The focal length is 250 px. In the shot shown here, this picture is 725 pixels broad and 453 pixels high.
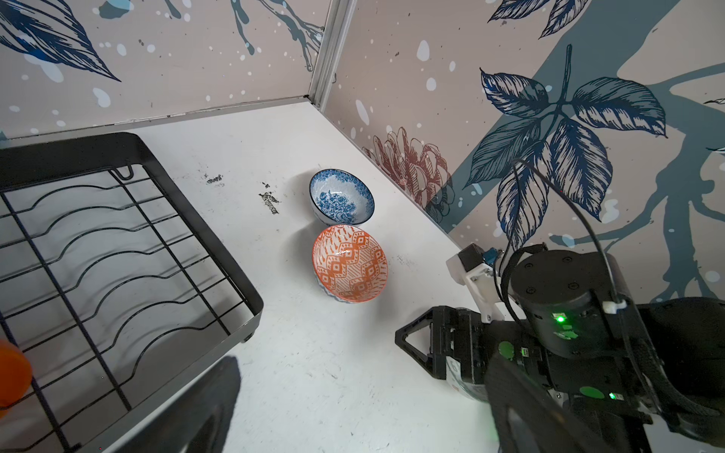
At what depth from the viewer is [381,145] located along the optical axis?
0.683m

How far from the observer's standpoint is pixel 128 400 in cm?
22.5

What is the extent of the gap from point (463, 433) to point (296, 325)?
0.265m

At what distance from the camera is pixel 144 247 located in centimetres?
29.8

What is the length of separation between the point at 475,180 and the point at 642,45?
291 millimetres

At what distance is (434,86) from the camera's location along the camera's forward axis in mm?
540

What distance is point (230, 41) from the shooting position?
1.593 ft

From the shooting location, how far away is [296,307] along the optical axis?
352 millimetres

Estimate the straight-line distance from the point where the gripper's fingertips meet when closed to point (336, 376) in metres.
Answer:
0.266

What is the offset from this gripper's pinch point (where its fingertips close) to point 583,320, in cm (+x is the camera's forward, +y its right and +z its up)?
(8.6, 15.9, -1.5)

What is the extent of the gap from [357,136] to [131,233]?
0.547m

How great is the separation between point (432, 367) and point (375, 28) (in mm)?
624

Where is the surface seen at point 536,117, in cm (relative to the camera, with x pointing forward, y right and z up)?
(45.6, 31.4, 17.4)

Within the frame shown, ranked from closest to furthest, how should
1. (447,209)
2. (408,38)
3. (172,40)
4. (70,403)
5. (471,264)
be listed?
(70,403), (471,264), (172,40), (408,38), (447,209)

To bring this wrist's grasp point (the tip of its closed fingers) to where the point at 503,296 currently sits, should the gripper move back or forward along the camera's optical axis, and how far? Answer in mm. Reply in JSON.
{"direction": "forward", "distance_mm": 137}

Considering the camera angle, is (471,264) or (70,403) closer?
(70,403)

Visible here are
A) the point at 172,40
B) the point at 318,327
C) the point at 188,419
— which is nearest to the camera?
the point at 188,419

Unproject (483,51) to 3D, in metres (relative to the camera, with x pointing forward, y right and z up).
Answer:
(0.464, 0.223, 0.289)

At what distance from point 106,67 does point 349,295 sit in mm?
483

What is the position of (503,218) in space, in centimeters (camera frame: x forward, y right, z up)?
(56.3, 31.5, 0.5)

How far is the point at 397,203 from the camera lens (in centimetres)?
58.0

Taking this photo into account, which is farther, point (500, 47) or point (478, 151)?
point (478, 151)

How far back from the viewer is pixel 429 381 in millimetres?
368

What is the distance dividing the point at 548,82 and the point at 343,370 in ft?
1.742

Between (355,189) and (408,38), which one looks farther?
(408,38)

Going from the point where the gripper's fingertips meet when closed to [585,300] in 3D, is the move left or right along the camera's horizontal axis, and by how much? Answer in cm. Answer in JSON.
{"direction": "right", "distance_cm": 15.6}

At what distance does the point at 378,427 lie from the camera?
309mm
